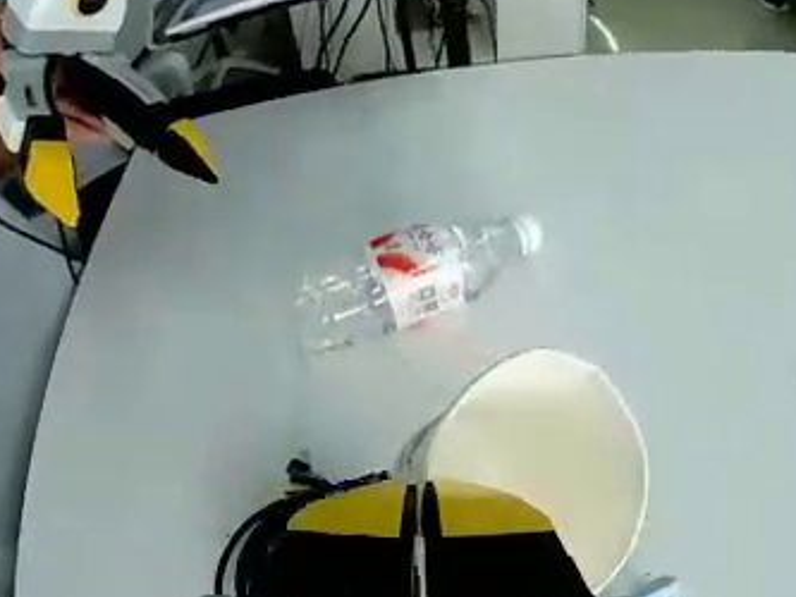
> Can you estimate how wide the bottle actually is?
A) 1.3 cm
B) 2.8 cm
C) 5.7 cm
C
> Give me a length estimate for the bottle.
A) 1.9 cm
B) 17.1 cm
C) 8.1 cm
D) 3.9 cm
B
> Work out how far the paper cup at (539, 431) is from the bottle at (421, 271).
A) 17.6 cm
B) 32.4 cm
A
